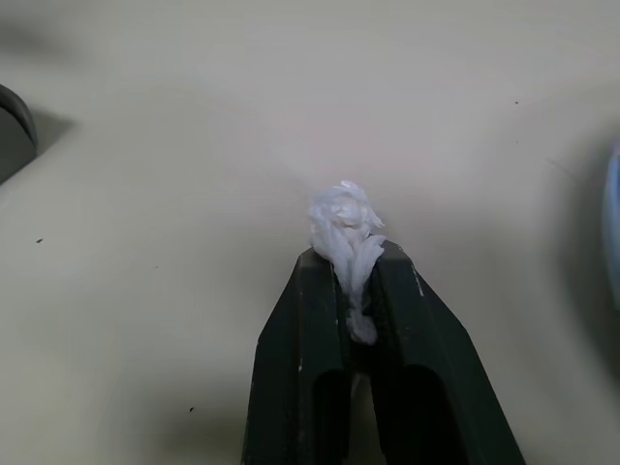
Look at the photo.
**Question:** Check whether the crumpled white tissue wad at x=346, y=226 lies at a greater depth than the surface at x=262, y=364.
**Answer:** yep

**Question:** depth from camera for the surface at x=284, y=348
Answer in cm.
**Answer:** 6.2cm

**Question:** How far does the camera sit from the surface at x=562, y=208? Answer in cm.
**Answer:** 11.5cm

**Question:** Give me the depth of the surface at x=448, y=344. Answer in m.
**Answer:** 0.062m

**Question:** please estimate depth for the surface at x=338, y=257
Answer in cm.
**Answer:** 7.6cm

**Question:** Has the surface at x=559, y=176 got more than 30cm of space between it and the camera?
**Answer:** nope

